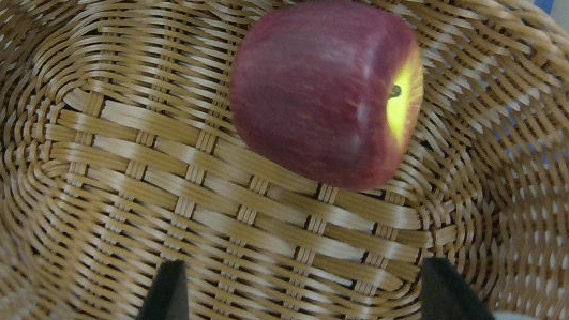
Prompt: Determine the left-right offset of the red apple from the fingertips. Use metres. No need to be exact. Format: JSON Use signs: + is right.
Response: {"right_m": 0.01}

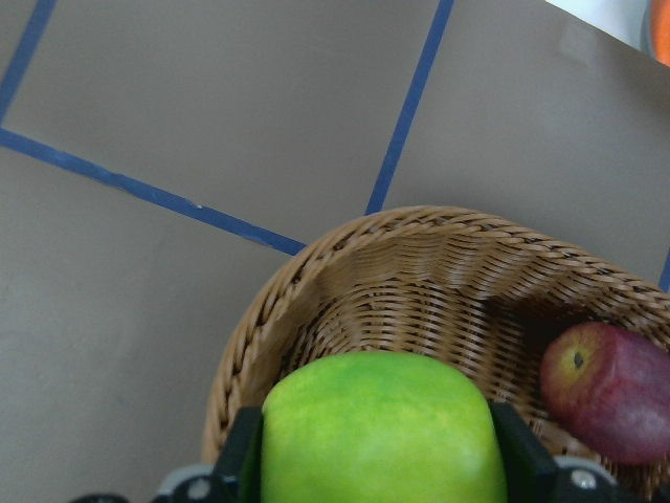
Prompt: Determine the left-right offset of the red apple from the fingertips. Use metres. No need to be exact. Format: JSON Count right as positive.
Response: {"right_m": 0.14}

